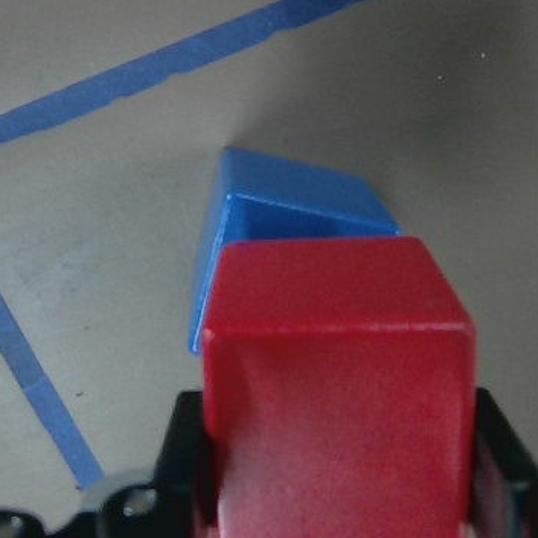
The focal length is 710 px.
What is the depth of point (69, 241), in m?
0.235
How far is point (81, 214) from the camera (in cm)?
23.2
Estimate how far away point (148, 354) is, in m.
0.249
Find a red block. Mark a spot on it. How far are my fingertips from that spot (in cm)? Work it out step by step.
Where the fingertips would meet: at (331, 427), depth ≈ 16.0 cm
Red block: at (339, 340), depth ≈ 12.8 cm
Ahead = object depth − fingertip depth = 12.8 − 16.0 = -3.2 cm
Right of the fingertips ≈ -0.1 cm
Down from the fingertips ≈ -2.7 cm
Total distance = √(ahead² + right² + down²) = √((-3.2)² + (-0.1)² + (-2.7)²) = 4.2 cm
